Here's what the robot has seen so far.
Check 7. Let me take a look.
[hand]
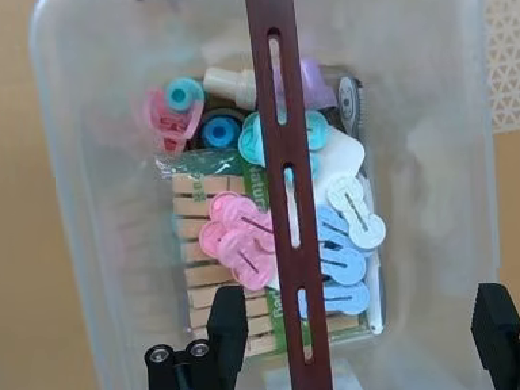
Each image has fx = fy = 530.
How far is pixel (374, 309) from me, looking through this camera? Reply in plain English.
The camera is separated from pixel (374, 309) by 15.2 in.
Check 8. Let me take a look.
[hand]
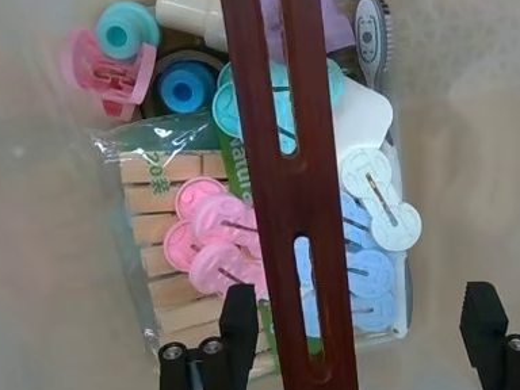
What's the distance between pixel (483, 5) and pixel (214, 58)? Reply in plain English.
The segment joining pixel (483, 5) and pixel (214, 58) has a length of 5.6 in.
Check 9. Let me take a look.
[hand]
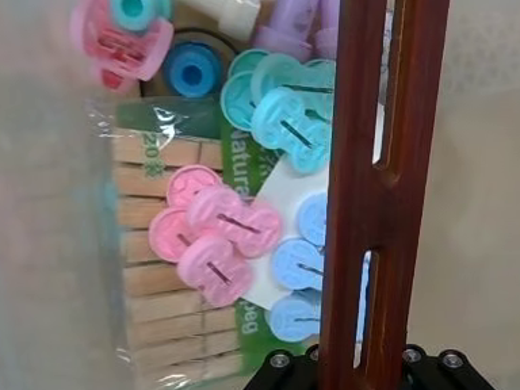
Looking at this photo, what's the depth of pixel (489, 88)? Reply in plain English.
The image puts pixel (489, 88) at a depth of 11.4 in.
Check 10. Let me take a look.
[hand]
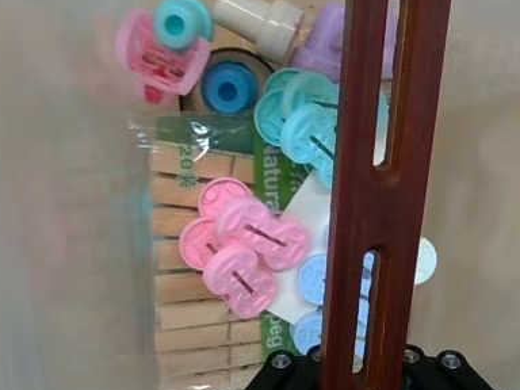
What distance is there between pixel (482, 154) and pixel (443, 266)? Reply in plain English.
The real-world distance between pixel (482, 154) and pixel (443, 266) is approximately 3.1 in.
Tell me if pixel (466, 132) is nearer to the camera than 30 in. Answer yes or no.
yes
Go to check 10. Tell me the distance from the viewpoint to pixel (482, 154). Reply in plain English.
Looking through the camera, pixel (482, 154) is about 12.7 in away.
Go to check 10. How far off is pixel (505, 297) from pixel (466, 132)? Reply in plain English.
Going straight from pixel (466, 132) to pixel (505, 297) covers 4.7 in.
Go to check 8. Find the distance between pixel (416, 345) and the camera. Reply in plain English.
The estimated depth of pixel (416, 345) from the camera is 12.9 in.
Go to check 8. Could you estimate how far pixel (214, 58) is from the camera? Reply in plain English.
Pixel (214, 58) appears at a camera distance of 10.4 in.
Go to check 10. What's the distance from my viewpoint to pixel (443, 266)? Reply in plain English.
The range from the camera to pixel (443, 266) is 13.6 in.
